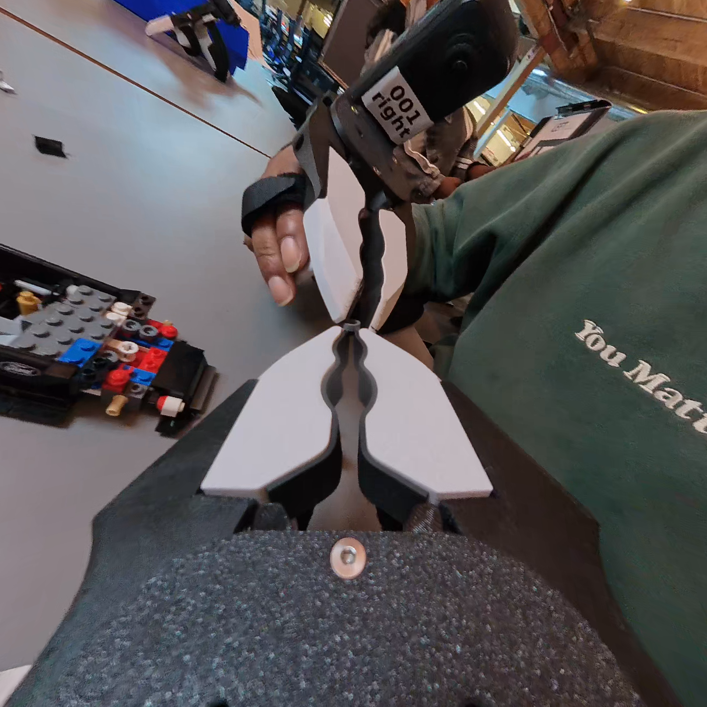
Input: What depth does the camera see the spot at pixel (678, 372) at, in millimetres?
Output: 208
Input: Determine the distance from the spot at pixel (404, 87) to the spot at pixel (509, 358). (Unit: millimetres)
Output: 229
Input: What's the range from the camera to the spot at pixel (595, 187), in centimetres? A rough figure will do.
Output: 29
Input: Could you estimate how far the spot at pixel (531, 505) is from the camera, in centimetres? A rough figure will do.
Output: 6
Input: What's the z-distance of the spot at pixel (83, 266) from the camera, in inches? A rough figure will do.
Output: 7
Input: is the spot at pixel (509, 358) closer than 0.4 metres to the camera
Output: Yes.
